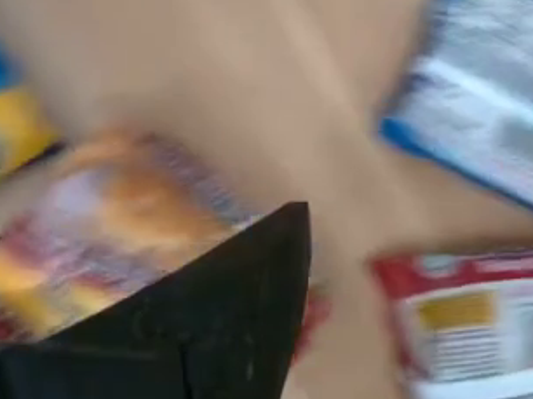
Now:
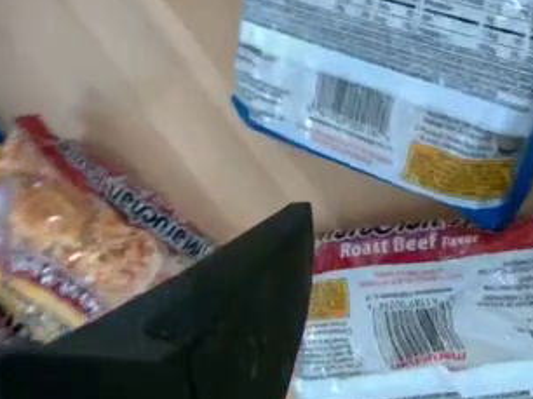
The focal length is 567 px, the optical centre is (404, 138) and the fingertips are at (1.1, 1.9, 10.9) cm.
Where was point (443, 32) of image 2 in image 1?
out of view
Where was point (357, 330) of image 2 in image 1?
[502, 335]
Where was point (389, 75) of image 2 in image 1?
out of view
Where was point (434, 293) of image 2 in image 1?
out of view
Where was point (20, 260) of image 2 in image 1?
[86, 263]
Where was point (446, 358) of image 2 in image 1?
out of view
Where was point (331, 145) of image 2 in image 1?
[503, 177]
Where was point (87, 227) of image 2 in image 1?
[198, 234]
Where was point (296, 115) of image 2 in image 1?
[477, 147]
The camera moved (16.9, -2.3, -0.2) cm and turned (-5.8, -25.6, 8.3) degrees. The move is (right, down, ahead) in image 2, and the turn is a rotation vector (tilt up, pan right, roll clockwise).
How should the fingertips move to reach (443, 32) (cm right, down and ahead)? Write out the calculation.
In image 1: out of view, so can't triangulate
Estimated depth ≈ 18.2 cm
Right of the camera = (x − centre x) × depth ÷ focal length = (443 − 404) × 18.2 ÷ 567 = 1.3 cm
Down from the camera = (y − centre y) × depth ÷ focal length = (32 − 138) × 18.2 ÷ 567 = -3.4 cm
Offset = (right, down, depth) − fingertips = (1.3, -3.4, 18.2) − (1.1, 1.9, 10.9) = (0.2, -5.3, 7.3) cm
Between the fingers? no
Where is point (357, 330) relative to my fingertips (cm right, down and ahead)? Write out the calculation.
In image 1: (502, 335)
Lens distortion: small
With the camera's turn undone = (502, 335) rotated by (5.8, 25.6, -8.3) degrees = (829, 267)
Parallax in x = 829 − 357 = 472 px
Pixels from centre = 829 − 404 = 425 px
Depth = (focal length × move right − pixels from centre × move ahead) ÷ parallax = (567 × 16.9 − 425 × (-0.2)) ÷ 472 = (9582.3 − (-85)) ÷ 472 = 9667.3 ÷ 472 = 20.5 cm
Right of the camera = (x − centre x) × depth ÷ focal length = (357 − 404) × 20.5 ÷ 567 = -1.7 cm
Down from the camera = (y − centre y) × depth ÷ focal length = (330 − 138) × 20.5 ÷ 567 = 6.9 cm
Offset = (right, down, depth) − fingertips = (-1.7, 6.9, 20.5) − (1.1, 1.9, 10.9) = (-2.8, 5.0, 9.6) cm
Between the fingers? no
